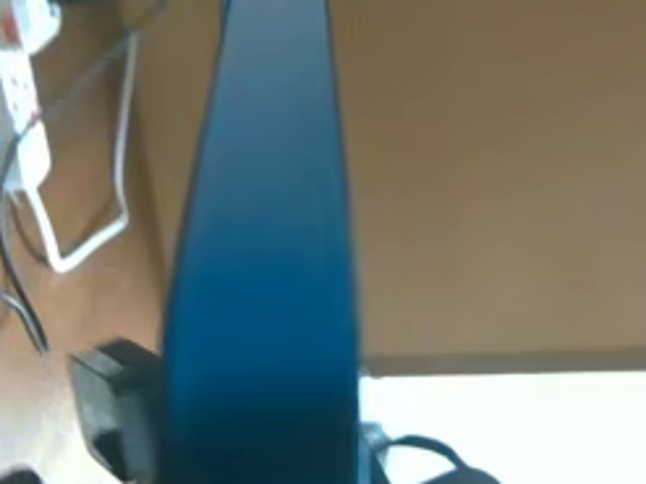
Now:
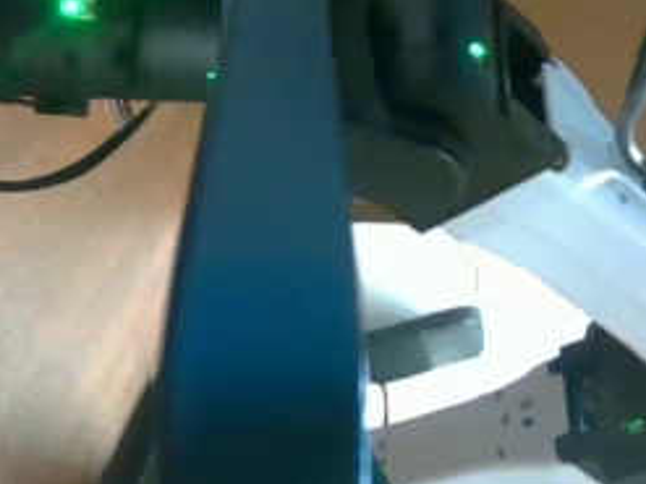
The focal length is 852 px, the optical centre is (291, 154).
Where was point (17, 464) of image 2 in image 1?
out of view
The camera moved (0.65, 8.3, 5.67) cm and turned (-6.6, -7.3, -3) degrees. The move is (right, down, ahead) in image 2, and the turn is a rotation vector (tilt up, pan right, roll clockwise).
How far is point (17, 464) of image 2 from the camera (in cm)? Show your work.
Same point in image 1: out of view, so can't triangulate
Depth ≈ 48.6 cm
